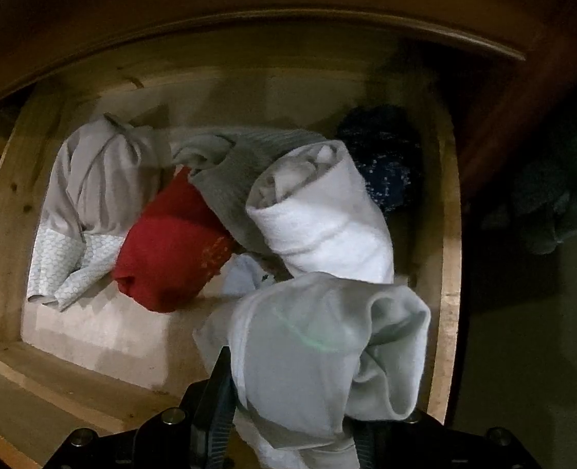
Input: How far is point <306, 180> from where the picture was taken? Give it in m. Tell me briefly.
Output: Around 0.146 m.
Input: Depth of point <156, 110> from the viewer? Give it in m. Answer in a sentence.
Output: That's 0.280 m.
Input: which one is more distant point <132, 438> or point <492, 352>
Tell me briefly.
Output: point <492, 352>
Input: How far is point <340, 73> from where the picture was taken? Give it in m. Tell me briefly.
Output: Looks like 0.263 m.
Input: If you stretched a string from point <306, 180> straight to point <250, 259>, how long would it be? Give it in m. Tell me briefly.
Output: About 0.086 m, straight-line.
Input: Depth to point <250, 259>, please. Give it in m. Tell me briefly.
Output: Approximately 0.212 m.
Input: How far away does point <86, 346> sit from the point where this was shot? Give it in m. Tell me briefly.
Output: Maybe 0.221 m.
